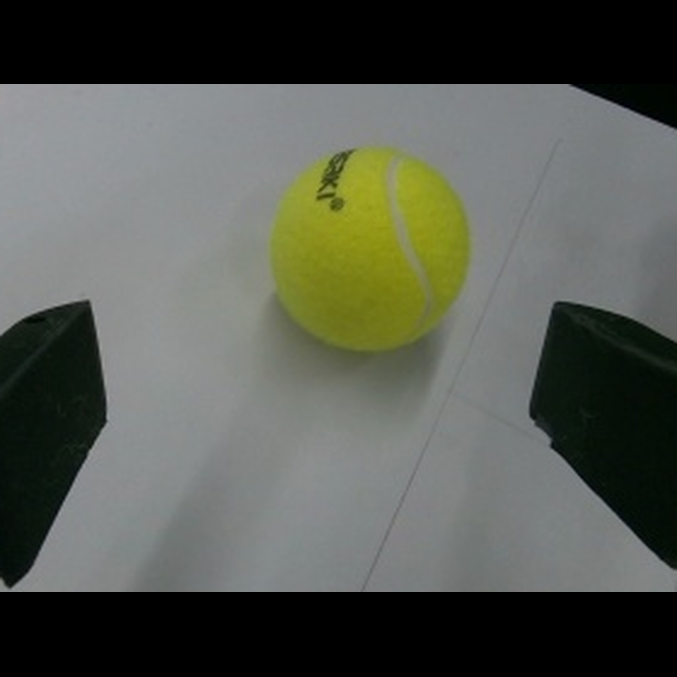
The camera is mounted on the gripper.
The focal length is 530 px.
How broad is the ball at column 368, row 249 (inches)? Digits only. 2.4
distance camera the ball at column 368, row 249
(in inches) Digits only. 5.8
